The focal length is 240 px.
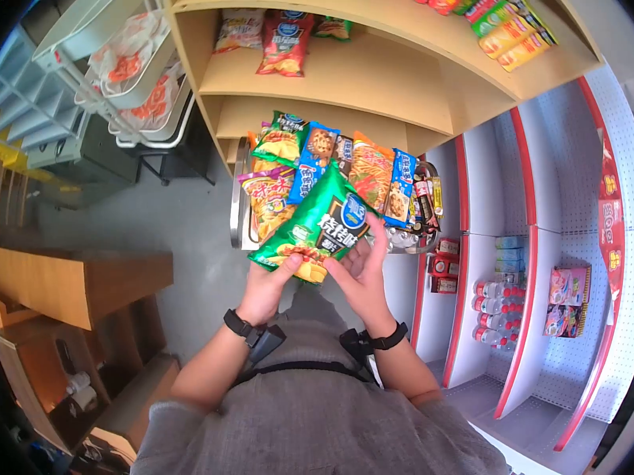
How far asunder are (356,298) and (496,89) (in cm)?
80.6

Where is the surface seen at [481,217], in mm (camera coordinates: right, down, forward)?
(686, -81, 852)

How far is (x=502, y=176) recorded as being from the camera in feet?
2.901

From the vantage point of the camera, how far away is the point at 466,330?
0.827 meters

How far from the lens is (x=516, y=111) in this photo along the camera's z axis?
55.1cm

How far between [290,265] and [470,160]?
943 millimetres

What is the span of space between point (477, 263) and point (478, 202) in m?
0.257

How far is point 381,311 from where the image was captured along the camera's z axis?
0.362 meters

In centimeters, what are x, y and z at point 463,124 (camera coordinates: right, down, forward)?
(49.7, -38.5, 65.9)

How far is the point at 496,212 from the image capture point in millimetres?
878

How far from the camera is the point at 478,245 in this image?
0.841 meters

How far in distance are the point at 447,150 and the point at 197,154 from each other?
4.120ft

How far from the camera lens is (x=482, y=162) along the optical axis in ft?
2.872

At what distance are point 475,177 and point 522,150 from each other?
0.307 m

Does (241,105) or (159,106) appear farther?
(241,105)

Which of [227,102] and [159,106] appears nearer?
[159,106]

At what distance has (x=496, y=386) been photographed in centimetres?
80.7

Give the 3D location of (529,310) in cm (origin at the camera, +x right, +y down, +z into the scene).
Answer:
(66.1, 23.3, 51.8)

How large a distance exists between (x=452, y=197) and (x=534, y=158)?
57.0 cm

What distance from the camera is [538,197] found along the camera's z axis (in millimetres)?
532
